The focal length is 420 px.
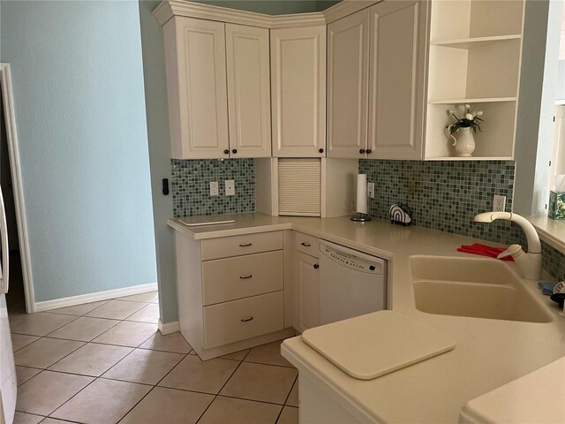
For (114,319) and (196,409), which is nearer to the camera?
(196,409)

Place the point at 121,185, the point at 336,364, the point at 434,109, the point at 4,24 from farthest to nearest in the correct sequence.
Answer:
the point at 121,185, the point at 4,24, the point at 434,109, the point at 336,364

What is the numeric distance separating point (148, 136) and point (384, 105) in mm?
1663

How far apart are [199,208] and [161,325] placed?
0.95m

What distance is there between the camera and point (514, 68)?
213 cm

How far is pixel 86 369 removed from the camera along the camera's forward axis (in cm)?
275

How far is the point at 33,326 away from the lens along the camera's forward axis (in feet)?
11.2

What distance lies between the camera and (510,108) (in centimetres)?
218

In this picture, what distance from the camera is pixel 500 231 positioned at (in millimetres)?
2258

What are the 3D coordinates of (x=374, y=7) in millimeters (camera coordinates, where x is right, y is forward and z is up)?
(550, 2520, 1217)

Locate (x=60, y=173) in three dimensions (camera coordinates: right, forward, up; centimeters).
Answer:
(-193, 369, 33)

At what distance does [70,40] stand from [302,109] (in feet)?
7.06

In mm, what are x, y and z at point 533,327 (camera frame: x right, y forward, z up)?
(720, 1212, -330)

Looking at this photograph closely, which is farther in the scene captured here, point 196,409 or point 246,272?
point 246,272

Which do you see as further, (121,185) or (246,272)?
(121,185)

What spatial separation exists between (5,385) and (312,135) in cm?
231

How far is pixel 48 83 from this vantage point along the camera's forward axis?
11.6 ft

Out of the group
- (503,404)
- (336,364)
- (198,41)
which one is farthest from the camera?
(198,41)

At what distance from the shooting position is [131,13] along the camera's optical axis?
3.86m

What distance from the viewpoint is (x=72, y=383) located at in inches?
102

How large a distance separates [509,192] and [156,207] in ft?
7.49

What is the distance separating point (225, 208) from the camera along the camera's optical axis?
3.34m

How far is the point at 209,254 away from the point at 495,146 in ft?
5.83
